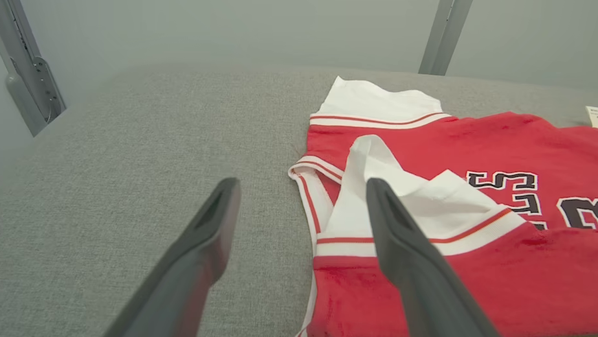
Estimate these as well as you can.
Operator: What's the range from the camera to the garment at 527,272? Tell me briefly.
Robot: Looks like 21.5 cm.
Operator: From where this photo was taken, how far away is the surface at 302,58? Tell me briefly.
Robot: It's roughly 78.2 cm from the lens.
Operator: Can you tell if the surface at 119,30 is more than 100 cm away from the camera? Answer yes or no.
Robot: No.
Operator: How far is the surface at 99,56 from me, looking through this camera? Tell me briefly.
Robot: About 77.4 cm from the camera.
Operator: Looking at this photo, is the surface at 129,330 or the surface at 296,24 farther from where the picture was taken? Tell me briefly.
Robot: It would be the surface at 296,24.
